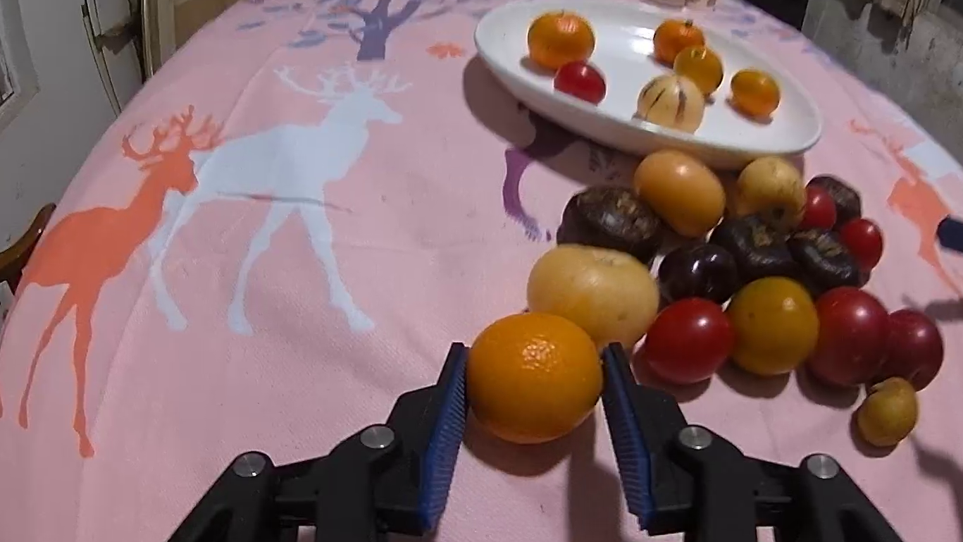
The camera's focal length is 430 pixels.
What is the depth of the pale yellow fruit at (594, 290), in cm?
13.6
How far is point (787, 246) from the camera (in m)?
0.180
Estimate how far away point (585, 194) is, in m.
0.183
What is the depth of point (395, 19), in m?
0.373
